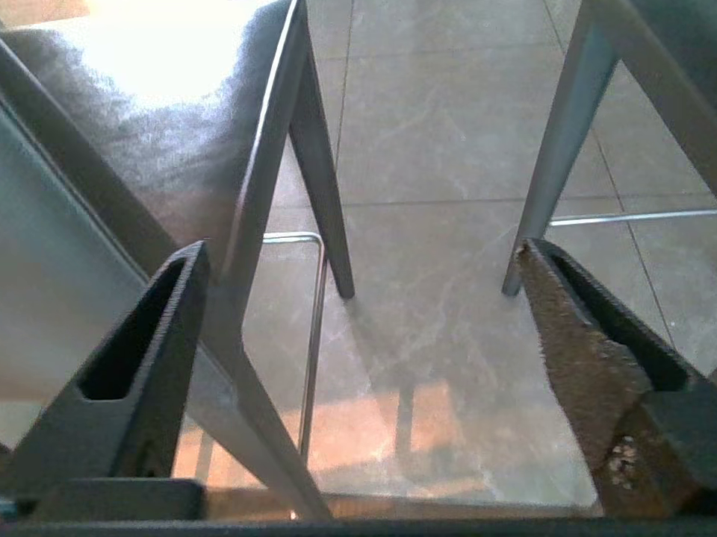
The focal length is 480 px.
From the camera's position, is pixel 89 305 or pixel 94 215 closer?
pixel 94 215

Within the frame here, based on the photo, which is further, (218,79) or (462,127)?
(462,127)

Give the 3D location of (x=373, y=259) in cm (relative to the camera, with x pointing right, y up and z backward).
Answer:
(2.9, 1.6, -96.8)

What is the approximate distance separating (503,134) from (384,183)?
1.038ft

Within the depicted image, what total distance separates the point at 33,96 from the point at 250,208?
7.14 inches

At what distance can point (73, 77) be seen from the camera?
398mm

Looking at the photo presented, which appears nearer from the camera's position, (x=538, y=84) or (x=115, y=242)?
(x=115, y=242)

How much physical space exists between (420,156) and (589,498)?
0.758m

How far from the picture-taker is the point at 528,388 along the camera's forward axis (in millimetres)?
791

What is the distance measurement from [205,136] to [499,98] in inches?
41.84

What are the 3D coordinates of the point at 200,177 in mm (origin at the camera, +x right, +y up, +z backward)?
(-103, 59, -305)

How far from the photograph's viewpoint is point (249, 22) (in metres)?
0.420

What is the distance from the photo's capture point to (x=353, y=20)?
1520mm

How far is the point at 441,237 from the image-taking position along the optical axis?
986 millimetres

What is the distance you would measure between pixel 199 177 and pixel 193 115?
0.226 ft

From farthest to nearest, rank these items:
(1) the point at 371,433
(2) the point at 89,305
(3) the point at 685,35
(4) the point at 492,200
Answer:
(4) the point at 492,200 > (1) the point at 371,433 > (3) the point at 685,35 > (2) the point at 89,305

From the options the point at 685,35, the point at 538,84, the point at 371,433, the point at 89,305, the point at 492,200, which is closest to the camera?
the point at 89,305

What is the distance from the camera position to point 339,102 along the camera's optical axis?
4.208 ft

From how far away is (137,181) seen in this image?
0.310m

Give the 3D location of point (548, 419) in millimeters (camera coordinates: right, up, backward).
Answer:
(294, -236, -758)

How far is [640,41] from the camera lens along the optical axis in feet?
1.320

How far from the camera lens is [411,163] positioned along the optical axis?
112.0 centimetres

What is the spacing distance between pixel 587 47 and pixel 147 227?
20.04 inches
